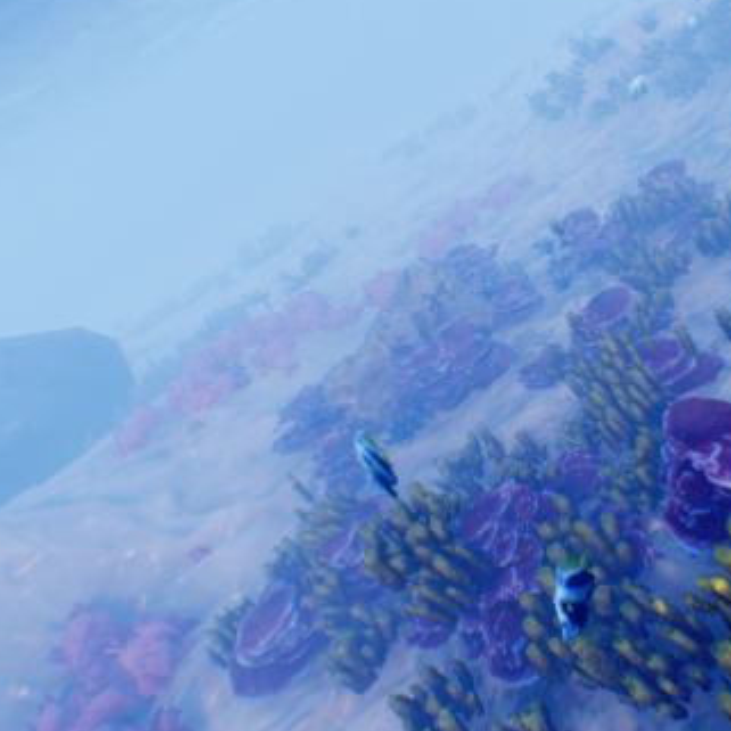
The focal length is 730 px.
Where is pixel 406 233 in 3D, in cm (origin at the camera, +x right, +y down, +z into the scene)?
(166, -482, 2632)

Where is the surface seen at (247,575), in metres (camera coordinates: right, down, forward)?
(-1.86, 3.55, 13.36)

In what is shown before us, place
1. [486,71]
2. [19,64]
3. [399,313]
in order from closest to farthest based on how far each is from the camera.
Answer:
[399,313] < [19,64] < [486,71]

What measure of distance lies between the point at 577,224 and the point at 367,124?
62012mm

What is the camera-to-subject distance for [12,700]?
13397 millimetres

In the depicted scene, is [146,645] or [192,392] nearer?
[146,645]

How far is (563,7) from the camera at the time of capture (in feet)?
192

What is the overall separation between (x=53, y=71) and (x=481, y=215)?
26.7 metres

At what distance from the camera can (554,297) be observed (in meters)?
14.4

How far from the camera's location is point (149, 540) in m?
15.7

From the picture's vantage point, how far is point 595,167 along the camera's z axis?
64.0 ft

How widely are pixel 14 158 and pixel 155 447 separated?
48905mm

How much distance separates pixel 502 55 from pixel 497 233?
41484 mm

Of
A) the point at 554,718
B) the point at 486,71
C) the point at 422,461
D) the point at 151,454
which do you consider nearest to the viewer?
the point at 554,718

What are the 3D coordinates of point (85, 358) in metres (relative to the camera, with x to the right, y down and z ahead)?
(-8.79, -0.33, 26.25)

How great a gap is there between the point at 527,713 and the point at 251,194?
257ft

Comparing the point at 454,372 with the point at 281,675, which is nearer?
the point at 281,675

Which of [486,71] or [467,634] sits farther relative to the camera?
[486,71]

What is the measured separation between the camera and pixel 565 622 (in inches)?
183

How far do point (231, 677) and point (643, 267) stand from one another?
905 centimetres

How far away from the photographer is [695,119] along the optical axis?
56.4 feet

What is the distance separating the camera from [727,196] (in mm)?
11283

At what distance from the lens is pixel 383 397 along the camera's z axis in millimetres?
14447
